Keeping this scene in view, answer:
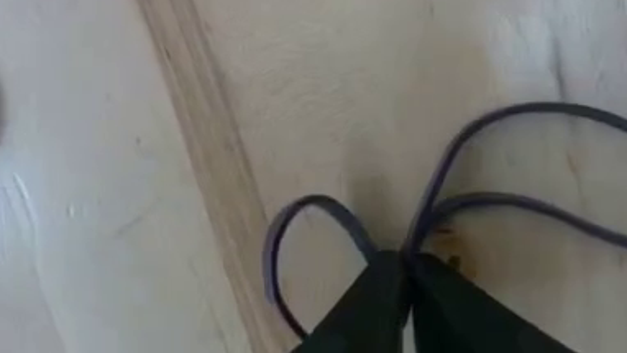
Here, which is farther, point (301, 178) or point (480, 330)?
point (301, 178)

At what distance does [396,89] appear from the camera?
92 mm

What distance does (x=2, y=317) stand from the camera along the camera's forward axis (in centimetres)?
11.7

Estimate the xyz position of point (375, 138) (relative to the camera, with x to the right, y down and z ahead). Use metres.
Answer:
(0.011, -0.007, 0.094)

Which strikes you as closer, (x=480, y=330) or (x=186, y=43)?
(x=480, y=330)

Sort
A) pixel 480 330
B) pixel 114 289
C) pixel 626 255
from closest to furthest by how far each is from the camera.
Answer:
pixel 480 330
pixel 626 255
pixel 114 289

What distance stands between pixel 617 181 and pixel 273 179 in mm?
61

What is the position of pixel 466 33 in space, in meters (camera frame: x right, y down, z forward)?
(0.026, -0.024, 0.088)

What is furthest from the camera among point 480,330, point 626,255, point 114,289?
point 114,289

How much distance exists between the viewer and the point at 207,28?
9.6cm

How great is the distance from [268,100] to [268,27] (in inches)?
0.50

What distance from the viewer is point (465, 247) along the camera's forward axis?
95 millimetres

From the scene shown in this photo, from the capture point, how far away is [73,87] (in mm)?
103

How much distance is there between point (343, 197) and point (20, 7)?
6.9 centimetres

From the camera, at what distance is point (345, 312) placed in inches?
3.02

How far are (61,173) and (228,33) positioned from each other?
4.4 cm

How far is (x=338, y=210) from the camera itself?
97mm

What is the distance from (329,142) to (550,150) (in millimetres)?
39

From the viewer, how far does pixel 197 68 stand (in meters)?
0.10

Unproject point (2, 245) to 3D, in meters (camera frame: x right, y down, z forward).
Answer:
(-0.063, 0.014, 0.113)

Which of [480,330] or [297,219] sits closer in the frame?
[480,330]

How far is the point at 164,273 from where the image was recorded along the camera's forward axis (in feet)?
0.35

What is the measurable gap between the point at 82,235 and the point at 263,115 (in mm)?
45
